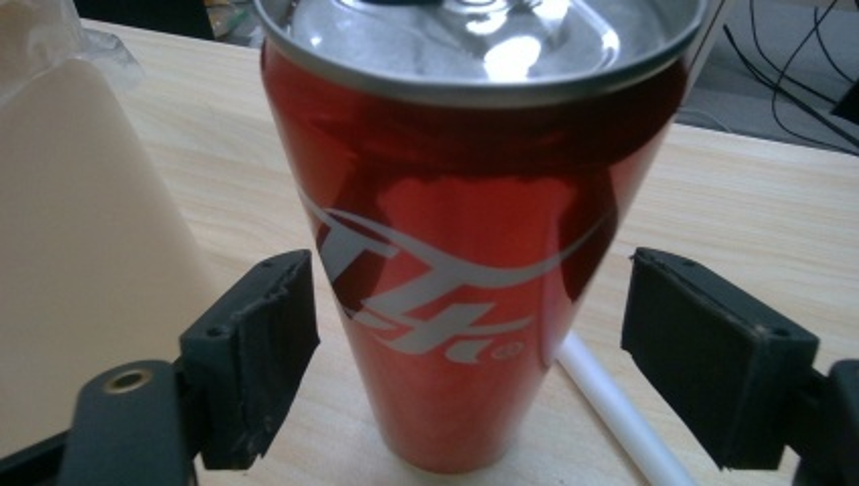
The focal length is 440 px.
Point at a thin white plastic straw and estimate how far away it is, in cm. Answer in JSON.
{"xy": [649, 450], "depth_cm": 14.8}
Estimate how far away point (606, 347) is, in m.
0.18
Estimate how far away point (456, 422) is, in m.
0.10
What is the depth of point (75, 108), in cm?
10.3
